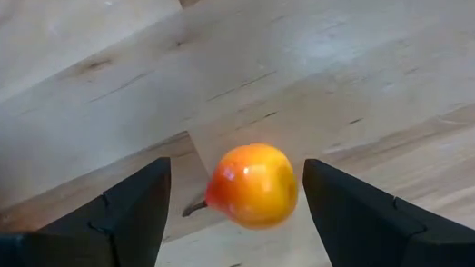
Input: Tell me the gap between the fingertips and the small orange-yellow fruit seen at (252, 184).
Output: Around 0.008 meters to the small orange-yellow fruit seen at (252, 184).
